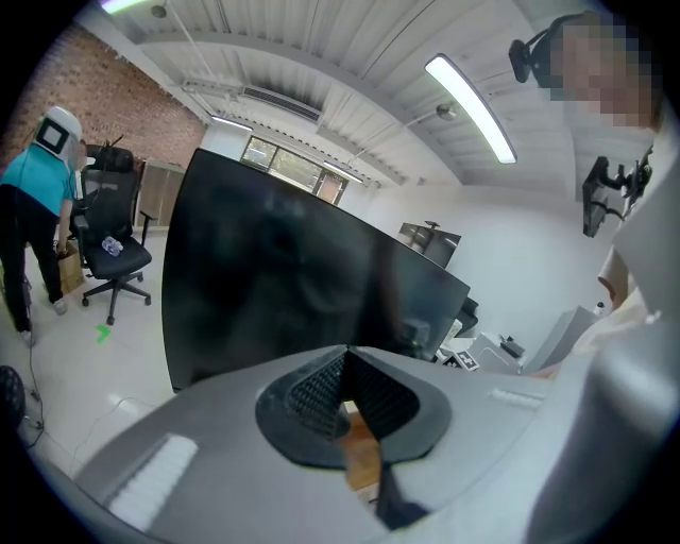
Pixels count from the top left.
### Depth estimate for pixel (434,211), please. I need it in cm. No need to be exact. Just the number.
257

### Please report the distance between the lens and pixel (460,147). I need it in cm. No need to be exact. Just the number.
156

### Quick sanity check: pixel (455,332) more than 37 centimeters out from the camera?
yes

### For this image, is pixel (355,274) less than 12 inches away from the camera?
yes

